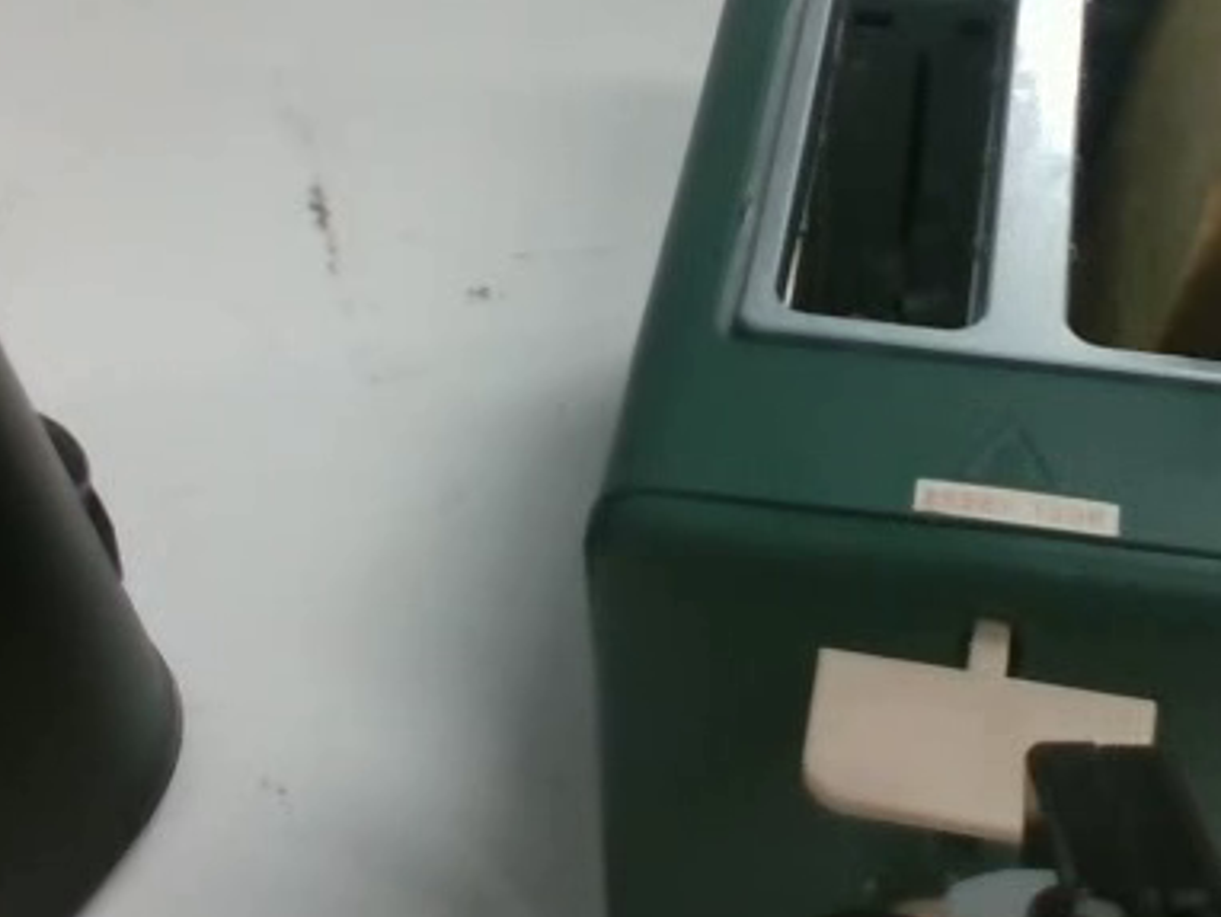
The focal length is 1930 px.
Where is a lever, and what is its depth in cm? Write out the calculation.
Pixel: (973, 733)
Edges: (962, 834), (999, 623)
Apparent span = √((999 - 962)² + (834 - 623)²) = 214 px
True span ≈ 3.2 cm
Distance from the camera = focal length · true span / apparent span = 1930 · 3.2 / 214 = 28.9 cm
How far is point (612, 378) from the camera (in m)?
0.519
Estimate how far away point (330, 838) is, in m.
0.426
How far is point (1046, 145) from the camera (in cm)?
34.2
